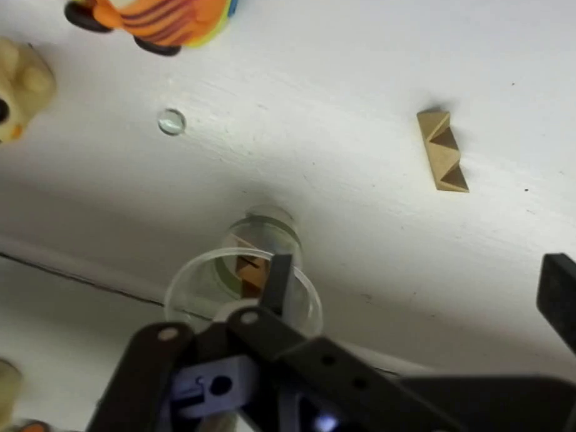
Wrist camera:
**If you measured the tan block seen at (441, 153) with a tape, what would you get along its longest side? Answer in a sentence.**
I'd say 65 mm.

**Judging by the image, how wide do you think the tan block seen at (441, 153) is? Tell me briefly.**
Maybe 23 mm.

